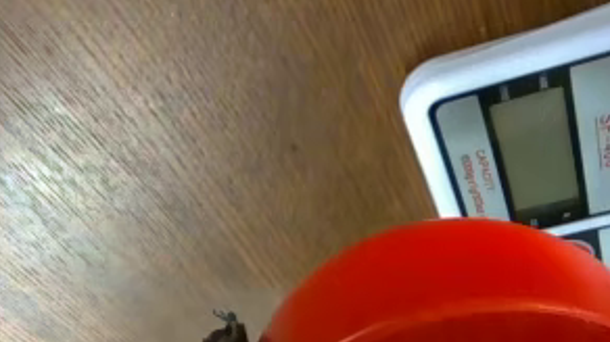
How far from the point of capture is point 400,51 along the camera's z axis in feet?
0.649

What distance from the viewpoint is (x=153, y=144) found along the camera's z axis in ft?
0.682

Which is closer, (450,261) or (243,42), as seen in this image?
(450,261)

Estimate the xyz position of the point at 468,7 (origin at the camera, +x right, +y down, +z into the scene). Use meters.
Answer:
(0.046, -0.047, 0.191)

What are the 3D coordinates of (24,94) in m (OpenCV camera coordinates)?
(-0.081, -0.022, 0.189)

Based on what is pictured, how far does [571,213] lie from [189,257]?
0.430ft

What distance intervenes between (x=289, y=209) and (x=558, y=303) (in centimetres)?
15.8

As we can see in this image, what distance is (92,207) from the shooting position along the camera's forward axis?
8.74 inches

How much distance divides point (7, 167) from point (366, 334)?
16.3 centimetres

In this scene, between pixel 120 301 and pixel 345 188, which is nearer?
pixel 345 188

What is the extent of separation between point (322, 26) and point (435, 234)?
0.358 ft

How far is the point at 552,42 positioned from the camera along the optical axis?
7.22 inches

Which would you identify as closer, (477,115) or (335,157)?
(477,115)

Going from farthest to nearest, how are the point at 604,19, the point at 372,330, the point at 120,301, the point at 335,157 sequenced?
the point at 120,301 → the point at 335,157 → the point at 604,19 → the point at 372,330

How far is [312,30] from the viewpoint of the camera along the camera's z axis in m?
0.189

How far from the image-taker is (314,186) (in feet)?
0.752

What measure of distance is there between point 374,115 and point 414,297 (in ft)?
0.446

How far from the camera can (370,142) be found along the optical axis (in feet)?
0.721

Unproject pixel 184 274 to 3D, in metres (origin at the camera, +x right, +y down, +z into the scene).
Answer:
(-0.044, 0.037, 0.249)

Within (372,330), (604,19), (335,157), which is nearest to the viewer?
(372,330)

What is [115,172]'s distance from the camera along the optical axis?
213 mm

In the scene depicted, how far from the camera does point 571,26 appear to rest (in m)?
0.186

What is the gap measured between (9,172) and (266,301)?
0.358 feet
